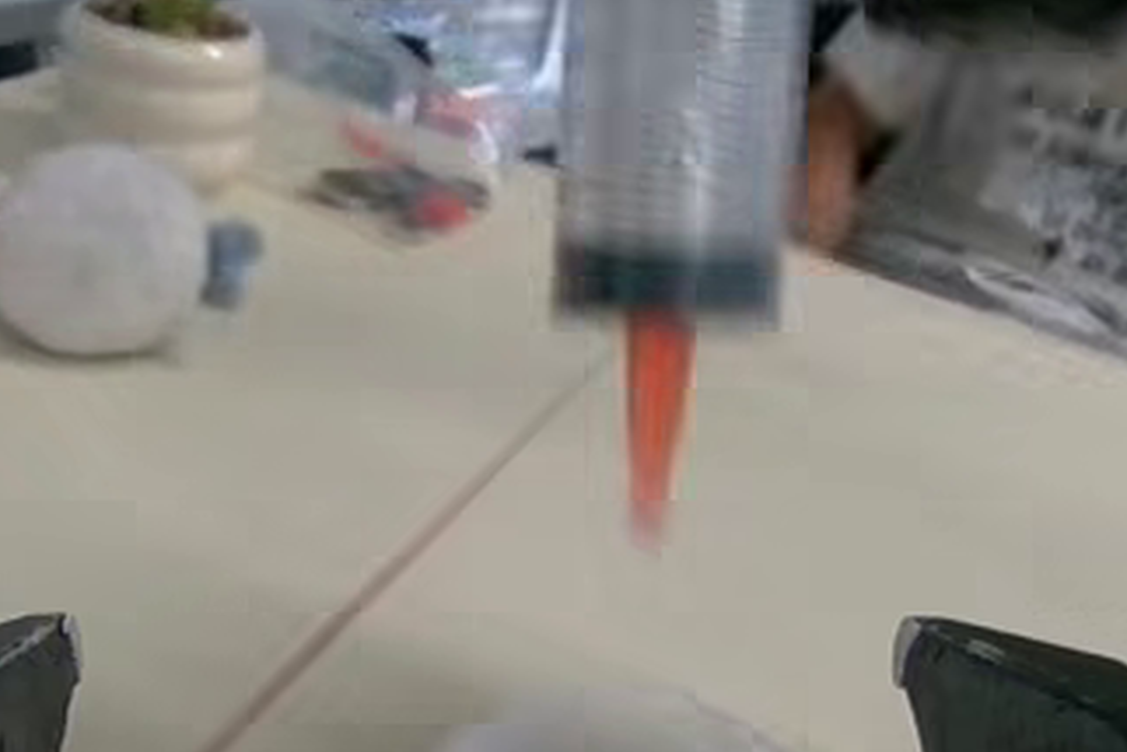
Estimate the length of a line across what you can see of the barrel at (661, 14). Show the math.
Actual size ≈ 3.4 cm
Edge pixels: (575, 10), (806, 23)
Size in pixels = sqrt((806 - 575)^2 + (23 - 10)^2) = 231 px
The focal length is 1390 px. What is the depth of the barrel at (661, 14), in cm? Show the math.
Depth = focal length * actual size / size in pixels = 1390 * 3.4 / 231 = 20.5 cm
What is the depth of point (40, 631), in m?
0.096
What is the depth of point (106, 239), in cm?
47.2
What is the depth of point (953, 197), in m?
1.131
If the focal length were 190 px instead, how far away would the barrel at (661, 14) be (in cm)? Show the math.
Depth = focal length * actual size / size in pixels = 190 * 3.4 / 231 = 2.8 cm
